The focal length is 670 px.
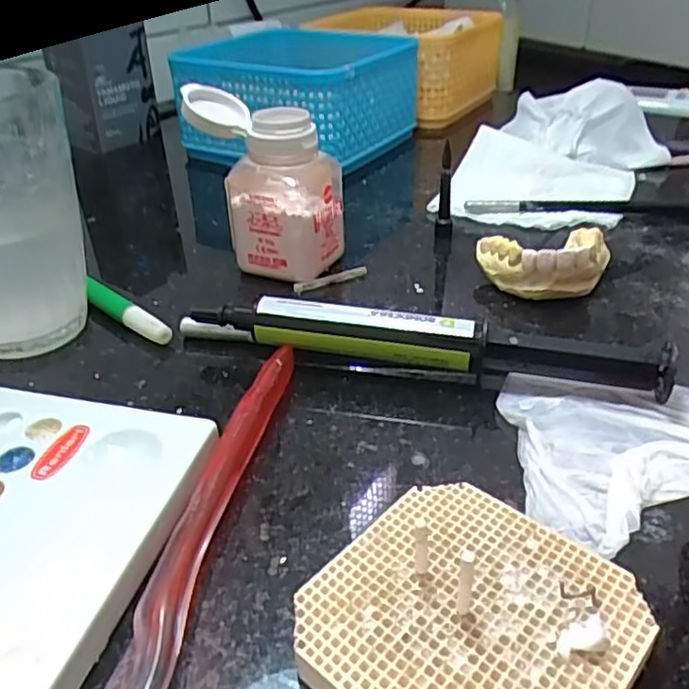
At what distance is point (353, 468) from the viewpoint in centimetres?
20.2

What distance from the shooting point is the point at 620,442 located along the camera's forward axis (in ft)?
0.683

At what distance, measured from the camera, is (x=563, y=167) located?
40.0cm

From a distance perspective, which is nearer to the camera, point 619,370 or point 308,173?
point 619,370

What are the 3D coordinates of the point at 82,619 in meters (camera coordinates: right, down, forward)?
(-0.058, 0.061, 0.149)

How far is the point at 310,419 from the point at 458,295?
0.103 meters

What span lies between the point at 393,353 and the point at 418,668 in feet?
0.369

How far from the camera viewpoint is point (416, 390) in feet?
0.770

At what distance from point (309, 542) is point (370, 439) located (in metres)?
0.045

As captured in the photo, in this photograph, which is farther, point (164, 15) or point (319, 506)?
point (164, 15)

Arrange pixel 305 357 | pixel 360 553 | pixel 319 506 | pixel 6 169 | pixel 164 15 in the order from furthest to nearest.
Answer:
pixel 164 15 → pixel 305 357 → pixel 6 169 → pixel 319 506 → pixel 360 553

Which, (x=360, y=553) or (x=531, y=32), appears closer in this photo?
(x=360, y=553)

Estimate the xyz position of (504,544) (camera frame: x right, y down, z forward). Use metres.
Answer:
(0.039, 0.049, 0.165)

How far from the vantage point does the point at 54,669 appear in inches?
5.49

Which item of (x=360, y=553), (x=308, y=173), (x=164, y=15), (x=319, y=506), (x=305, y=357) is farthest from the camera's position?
(x=164, y=15)

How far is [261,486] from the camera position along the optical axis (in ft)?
0.645

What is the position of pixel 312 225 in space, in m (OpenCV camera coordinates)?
(-0.013, -0.051, 0.285)

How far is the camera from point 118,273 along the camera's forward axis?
1.775ft

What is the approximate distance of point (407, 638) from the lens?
0.144 m

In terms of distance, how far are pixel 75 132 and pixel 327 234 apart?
10.41 inches

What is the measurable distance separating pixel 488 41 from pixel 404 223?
0.851ft

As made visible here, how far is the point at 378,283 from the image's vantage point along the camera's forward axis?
0.298m

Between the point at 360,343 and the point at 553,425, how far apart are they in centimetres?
7.0
